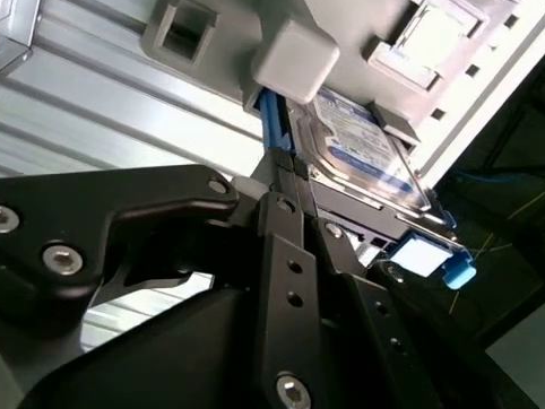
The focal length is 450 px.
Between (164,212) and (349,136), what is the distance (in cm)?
19.2

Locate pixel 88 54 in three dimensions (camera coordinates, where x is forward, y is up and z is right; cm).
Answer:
(31.7, 10.8, -13.3)

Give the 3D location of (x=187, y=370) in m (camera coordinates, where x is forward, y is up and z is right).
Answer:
(0.068, -0.026, -0.013)

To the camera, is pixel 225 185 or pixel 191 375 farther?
pixel 225 185

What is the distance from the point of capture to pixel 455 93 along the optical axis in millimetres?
352

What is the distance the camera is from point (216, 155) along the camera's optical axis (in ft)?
1.216

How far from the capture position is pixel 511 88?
35.3cm

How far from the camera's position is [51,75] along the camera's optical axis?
1.061 feet

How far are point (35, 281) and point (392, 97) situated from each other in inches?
12.56

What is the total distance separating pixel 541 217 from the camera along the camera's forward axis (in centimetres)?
147.9

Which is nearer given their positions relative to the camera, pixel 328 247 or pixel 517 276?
pixel 328 247

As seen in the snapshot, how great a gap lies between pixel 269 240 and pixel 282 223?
0.015 m

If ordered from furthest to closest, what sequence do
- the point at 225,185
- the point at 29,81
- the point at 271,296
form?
the point at 29,81 > the point at 225,185 > the point at 271,296

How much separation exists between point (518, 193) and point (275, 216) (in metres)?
1.513

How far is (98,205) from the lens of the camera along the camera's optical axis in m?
0.085

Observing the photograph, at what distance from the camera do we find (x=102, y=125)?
0.349 meters

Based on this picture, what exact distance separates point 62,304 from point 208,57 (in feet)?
0.921

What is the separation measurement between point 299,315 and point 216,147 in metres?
0.297

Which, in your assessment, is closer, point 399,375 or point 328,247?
point 399,375

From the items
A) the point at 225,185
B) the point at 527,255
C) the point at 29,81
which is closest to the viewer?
the point at 225,185

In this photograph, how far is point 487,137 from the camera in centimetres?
128.5

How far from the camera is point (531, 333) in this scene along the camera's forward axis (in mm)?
1691

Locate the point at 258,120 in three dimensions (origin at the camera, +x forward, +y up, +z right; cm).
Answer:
(35.6, 6.7, -1.1)
